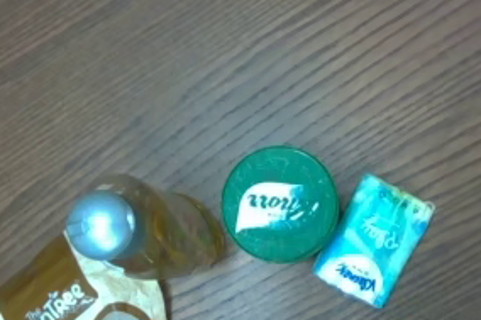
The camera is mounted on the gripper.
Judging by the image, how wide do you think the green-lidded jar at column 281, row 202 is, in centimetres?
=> Looks like 6.3 centimetres.
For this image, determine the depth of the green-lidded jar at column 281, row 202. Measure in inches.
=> Maybe 11.8 inches.
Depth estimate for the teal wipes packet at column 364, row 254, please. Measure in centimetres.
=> It's roughly 35.2 centimetres from the lens.
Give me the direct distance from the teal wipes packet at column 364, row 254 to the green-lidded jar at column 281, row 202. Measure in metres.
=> Straight line: 0.085 metres.
